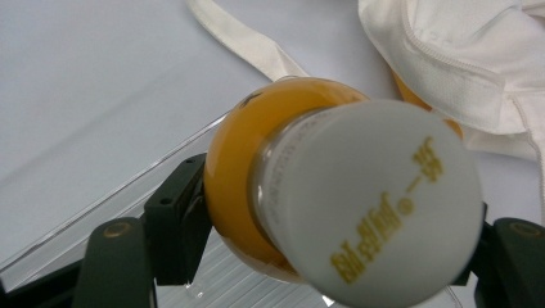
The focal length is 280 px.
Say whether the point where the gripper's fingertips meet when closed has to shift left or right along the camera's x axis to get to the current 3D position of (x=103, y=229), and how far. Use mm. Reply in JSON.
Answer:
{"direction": "left", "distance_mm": 51}

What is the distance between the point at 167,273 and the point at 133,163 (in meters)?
0.149

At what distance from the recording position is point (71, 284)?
6.6 cm

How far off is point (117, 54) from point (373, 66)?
19.2cm

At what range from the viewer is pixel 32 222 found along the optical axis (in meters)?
0.193

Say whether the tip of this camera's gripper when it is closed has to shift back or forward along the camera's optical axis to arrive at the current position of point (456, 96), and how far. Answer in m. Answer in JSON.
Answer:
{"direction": "forward", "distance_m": 0.044}

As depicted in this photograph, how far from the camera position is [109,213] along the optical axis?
0.198m

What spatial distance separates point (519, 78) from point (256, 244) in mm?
202

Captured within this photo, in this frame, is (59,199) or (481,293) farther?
(59,199)

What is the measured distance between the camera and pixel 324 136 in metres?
0.047

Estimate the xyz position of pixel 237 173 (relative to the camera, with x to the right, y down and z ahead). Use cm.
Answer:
(-1.0, 0.5, 7.6)

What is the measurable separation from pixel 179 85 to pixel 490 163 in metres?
0.264

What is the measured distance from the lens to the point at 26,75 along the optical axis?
19.0 centimetres

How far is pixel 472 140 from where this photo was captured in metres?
0.208

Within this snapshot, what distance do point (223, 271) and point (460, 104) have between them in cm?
19.1

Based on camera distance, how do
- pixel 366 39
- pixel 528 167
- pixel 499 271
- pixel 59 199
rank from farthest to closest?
pixel 528 167 > pixel 366 39 > pixel 59 199 > pixel 499 271

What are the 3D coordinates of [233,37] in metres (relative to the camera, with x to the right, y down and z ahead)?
(-0.028, -0.084, 0.201)

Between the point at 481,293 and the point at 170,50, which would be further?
the point at 170,50

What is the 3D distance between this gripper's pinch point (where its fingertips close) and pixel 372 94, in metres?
0.140

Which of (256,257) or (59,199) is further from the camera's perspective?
(59,199)

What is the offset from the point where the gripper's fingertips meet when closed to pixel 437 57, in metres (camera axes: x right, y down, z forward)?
(0.079, -0.060, 0.035)

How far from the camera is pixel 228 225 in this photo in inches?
3.10

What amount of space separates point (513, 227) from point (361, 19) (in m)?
0.152

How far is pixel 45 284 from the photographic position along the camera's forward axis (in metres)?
0.064

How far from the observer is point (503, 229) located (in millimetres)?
67

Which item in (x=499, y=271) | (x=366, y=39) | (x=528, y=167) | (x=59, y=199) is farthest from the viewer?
(x=528, y=167)

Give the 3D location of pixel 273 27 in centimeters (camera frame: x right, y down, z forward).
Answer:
(0.0, -9.6, 21.0)
